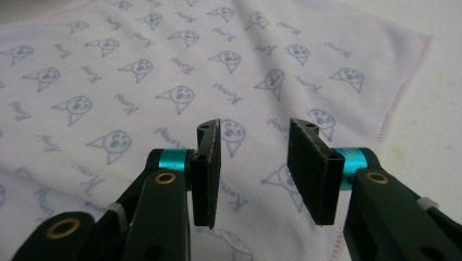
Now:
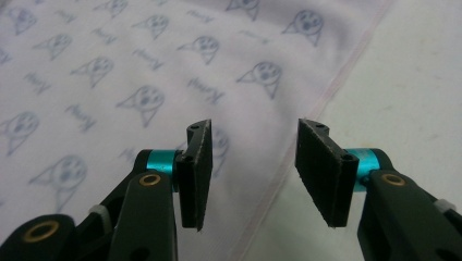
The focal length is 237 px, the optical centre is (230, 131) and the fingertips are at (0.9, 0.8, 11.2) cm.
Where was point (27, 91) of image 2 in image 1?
[82, 79]
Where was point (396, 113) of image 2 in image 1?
[419, 127]
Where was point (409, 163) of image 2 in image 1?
[429, 166]
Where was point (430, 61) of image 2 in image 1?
[447, 90]
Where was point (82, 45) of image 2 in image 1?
[127, 49]
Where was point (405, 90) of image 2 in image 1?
[426, 111]
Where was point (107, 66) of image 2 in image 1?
[148, 67]
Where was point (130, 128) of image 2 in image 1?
[166, 115]
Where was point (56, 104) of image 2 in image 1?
[106, 92]
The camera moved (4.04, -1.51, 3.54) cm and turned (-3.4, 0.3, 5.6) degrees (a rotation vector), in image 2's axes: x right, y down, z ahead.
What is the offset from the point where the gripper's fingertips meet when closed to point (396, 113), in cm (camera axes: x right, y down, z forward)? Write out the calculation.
Same point in image 1: (419, 127)
Lens distortion: small, but the shift is too small to rely on once the turn is undone
Depth ≈ 13.7 cm
Right of the camera = (x − centre x) × depth ÷ focal length = (396 − 230) × 13.7 ÷ 237 = 9.6 cm
Down from the camera = (y − centre y) × depth ÷ focal length = (113 − 131) × 13.7 ÷ 237 = -1.0 cm
From the fingertips = (right, down, depth) − fingertips = (9.6, -1.0, 13.7) − (0.9, 0.8, 11.2) = (8.7, -1.8, 2.5) cm
Between the fingers? no
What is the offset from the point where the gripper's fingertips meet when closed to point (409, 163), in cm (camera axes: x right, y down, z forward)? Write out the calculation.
Same point in image 1: (429, 166)
Lens distortion: small
Corrected for the turn = (429, 166) rotated by (3.4, -0.3, -5.6) degrees = (428, 132)
Parallax in y = 132 − 163 = -31 px
Pixels from centre = 132 − 131 = 1 px
Depth = (focal length × move down − pixels from centre × move ahead) ÷ parallax = (237 × (-1.51) − 1 × 3.54) ÷ (-31) = (-357.87 − 3.54) ÷ (-31) = -361.41 ÷ (-31) = 11.7 cm
Right of the camera = (x − centre x) × depth ÷ focal length = (409 − 230) × 11.7 ÷ 237 = 8.8 cm
Down from the camera = (y − centre y) × depth ÷ focal length = (163 − 131) × 11.7 ÷ 237 = 1.6 cm
From the fingertips = (right, down, depth) − fingertips = (8.8, 1.6, 11.7) − (0.9, 0.8, 11.2) = (7.9, 0.8, 0.5) cm
Between the fingers? no
